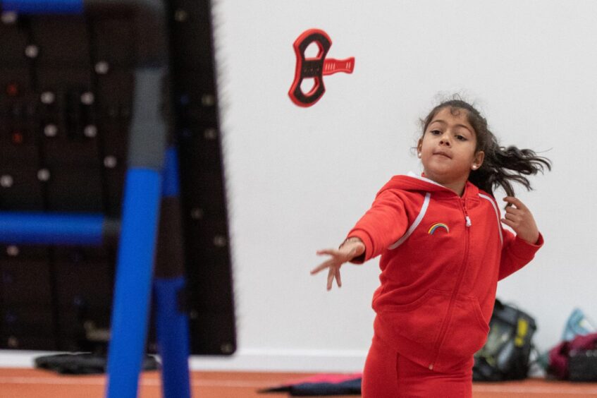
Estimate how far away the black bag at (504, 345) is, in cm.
995.5
